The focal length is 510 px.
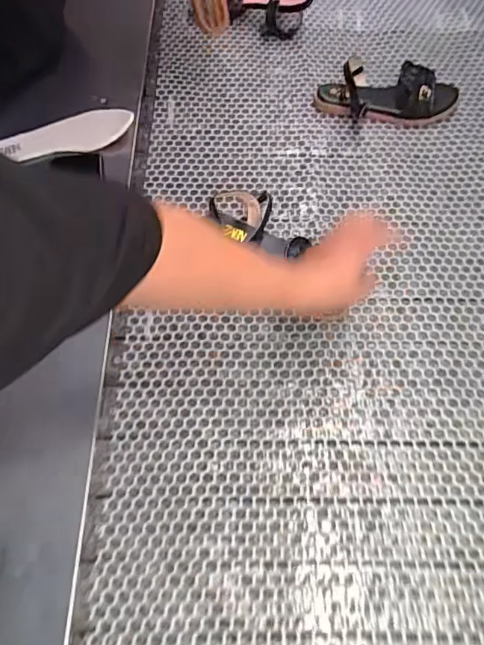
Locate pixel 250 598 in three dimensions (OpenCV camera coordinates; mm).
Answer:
(9, 285, 523)

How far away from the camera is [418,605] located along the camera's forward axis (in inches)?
20.70

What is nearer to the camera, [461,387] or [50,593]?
[50,593]

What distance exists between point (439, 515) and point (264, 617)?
0.722 ft

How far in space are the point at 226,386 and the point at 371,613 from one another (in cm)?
29.0

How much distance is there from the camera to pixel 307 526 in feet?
1.840

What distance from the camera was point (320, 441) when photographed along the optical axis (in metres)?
0.604

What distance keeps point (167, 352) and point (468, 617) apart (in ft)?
1.445

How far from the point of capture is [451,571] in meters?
0.537

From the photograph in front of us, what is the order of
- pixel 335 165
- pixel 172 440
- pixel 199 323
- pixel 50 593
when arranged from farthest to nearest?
1. pixel 335 165
2. pixel 199 323
3. pixel 172 440
4. pixel 50 593

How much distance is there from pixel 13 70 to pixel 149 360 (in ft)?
1.925

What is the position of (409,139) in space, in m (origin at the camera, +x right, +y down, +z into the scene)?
(0.270, -0.295, 0.814)

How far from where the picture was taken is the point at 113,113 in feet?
2.644

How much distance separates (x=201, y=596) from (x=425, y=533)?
25.0 centimetres

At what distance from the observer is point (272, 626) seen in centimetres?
51.4

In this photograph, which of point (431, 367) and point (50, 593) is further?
point (431, 367)

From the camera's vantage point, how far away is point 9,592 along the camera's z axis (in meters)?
0.511

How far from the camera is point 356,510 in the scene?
0.568 metres

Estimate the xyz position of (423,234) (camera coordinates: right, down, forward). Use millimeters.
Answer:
(265, -129, 738)

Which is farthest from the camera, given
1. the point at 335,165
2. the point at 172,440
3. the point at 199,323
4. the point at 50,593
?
the point at 335,165

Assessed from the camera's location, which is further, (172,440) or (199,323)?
(199,323)

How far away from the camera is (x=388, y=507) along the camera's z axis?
569 mm

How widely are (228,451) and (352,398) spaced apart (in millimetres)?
166
